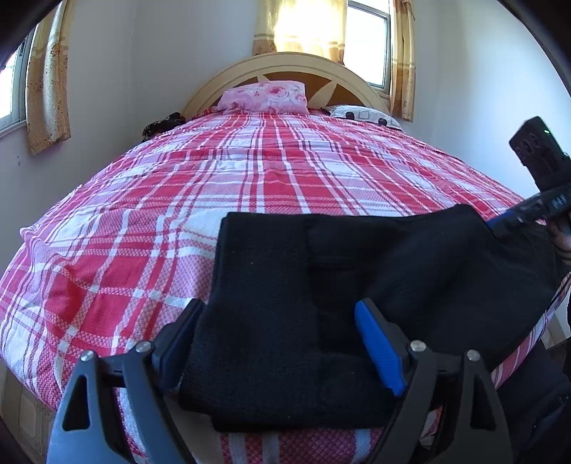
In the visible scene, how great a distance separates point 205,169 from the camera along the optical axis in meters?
0.280

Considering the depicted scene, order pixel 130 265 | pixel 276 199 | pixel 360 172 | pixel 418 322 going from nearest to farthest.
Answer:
pixel 418 322 → pixel 130 265 → pixel 276 199 → pixel 360 172

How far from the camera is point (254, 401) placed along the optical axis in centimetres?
6.1

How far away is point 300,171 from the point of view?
29.1cm

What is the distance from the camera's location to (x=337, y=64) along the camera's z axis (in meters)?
1.326

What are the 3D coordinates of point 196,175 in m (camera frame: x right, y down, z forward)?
(-0.107, -0.088, 0.260)

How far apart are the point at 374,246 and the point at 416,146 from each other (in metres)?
0.918

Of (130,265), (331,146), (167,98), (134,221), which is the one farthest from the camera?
(167,98)

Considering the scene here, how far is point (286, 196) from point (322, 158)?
185mm

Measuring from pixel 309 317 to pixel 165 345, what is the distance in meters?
0.061

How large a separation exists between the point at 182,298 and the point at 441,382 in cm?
13.4

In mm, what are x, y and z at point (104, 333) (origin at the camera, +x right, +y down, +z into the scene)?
(-100, 52, 88)

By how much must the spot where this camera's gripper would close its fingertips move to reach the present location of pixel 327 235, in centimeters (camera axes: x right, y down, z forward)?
(3.0, -3.9, 0.2)

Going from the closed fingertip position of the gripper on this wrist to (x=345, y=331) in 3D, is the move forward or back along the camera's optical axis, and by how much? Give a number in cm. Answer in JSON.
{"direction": "back", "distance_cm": 3.7}

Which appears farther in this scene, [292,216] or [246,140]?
[246,140]

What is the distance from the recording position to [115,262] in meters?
0.130

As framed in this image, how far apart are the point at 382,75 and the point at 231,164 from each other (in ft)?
7.279

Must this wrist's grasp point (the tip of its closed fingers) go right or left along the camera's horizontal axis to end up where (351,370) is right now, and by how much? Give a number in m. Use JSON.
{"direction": "right", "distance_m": 0.029}

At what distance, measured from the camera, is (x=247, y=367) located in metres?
0.071

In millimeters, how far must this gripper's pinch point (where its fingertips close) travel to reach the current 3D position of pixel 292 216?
56

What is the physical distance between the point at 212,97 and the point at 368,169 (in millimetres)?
1678

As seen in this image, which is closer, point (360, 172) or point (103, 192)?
point (103, 192)

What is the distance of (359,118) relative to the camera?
1316mm

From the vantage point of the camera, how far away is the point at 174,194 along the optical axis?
212 millimetres

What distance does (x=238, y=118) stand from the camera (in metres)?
0.892

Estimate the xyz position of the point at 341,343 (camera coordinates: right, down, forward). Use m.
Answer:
(0.028, 0.045, 0.088)

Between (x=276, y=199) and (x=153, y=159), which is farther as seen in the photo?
(x=153, y=159)
